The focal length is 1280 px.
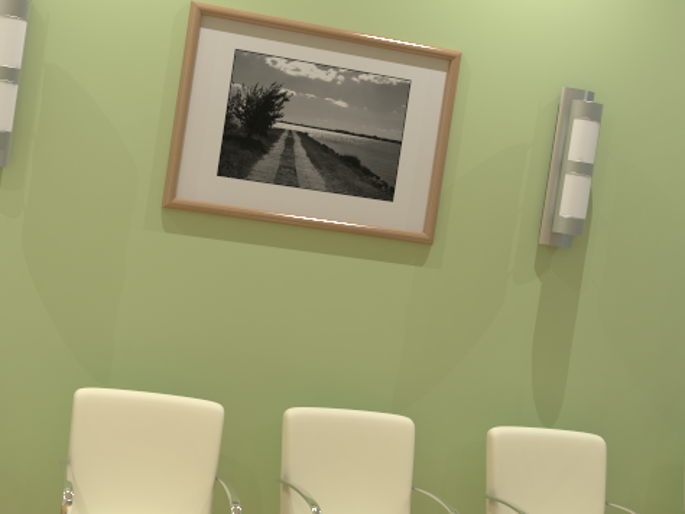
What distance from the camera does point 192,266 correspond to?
4.33 metres

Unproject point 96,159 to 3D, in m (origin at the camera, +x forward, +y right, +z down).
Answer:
(4.18, -0.81, -0.32)

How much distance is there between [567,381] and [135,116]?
1.90 meters

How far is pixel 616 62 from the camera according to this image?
4819 mm

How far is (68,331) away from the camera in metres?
4.21

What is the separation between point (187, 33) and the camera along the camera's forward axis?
424 centimetres

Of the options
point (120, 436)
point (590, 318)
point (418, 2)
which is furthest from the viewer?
point (590, 318)

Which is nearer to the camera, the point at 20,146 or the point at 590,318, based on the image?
the point at 20,146

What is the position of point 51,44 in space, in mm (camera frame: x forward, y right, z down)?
(4098, -946, -693)

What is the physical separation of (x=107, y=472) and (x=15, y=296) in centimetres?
65

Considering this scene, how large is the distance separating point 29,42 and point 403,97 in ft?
4.32

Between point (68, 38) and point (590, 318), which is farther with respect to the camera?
point (590, 318)

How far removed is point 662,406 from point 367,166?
1528 millimetres

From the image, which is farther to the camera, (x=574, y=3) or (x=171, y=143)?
(x=574, y=3)

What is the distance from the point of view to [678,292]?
16.4 ft

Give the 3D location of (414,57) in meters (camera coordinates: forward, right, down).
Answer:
(4.54, 0.25, -0.71)

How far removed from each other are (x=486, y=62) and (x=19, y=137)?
1.69 meters

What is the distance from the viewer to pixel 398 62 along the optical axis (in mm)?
4518

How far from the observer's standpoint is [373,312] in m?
4.57

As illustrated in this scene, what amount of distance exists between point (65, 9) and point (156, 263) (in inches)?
35.1

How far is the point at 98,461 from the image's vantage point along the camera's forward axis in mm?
4036

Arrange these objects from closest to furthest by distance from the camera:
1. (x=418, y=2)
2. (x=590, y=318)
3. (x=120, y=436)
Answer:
(x=120, y=436) < (x=418, y=2) < (x=590, y=318)

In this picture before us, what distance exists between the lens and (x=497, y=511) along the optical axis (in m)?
4.52
